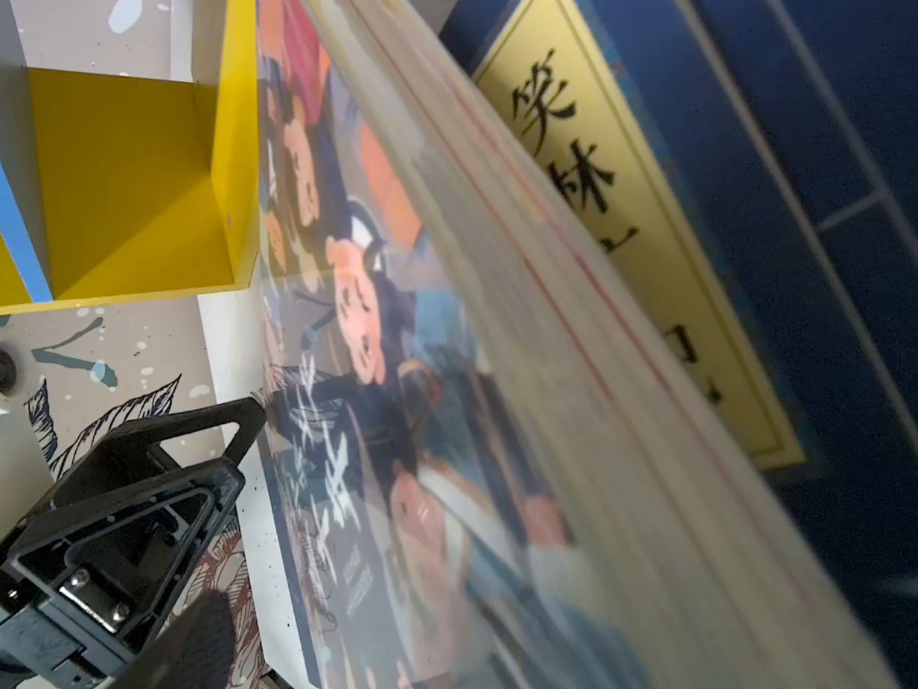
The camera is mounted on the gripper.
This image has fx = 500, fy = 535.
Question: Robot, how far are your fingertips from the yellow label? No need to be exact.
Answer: 4 in.

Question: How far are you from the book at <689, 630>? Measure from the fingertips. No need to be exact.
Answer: 2 in.

